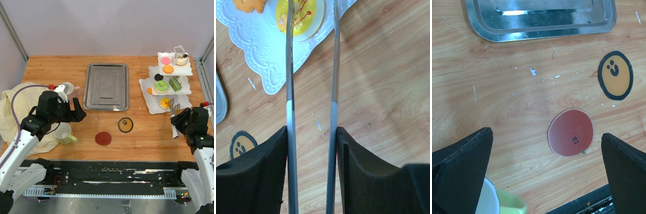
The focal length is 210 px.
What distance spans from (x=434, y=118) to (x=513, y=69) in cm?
12.9

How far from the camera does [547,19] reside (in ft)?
1.088

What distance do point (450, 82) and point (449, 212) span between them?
0.226 meters

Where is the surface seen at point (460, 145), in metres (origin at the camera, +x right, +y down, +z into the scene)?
(-0.040, 0.020, 0.107)

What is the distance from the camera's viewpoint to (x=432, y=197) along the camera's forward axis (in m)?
0.074

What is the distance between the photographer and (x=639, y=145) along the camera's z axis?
0.402m

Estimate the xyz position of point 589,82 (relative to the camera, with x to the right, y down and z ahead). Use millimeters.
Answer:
(90, -44, 361)

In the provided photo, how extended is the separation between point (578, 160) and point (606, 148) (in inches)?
9.10

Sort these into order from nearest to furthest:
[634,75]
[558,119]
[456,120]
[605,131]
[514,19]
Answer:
[456,120]
[514,19]
[558,119]
[605,131]
[634,75]

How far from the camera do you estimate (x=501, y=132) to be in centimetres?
30.7

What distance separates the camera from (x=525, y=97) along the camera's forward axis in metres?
0.320

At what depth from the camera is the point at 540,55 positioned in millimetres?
329

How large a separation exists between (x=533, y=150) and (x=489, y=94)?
10.8cm

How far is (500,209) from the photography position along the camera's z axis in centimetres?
20.6

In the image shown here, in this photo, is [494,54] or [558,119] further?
[558,119]

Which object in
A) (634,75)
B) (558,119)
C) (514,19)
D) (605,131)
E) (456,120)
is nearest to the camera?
(456,120)

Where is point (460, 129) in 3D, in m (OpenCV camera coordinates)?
(-0.107, 0.031, 0.287)

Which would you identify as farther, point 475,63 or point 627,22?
point 627,22

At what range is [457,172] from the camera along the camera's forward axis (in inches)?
3.66

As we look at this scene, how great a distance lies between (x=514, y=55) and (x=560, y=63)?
0.252ft

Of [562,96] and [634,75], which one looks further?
[634,75]

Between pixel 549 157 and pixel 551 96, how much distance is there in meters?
0.099

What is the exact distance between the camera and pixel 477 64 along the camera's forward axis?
0.296m
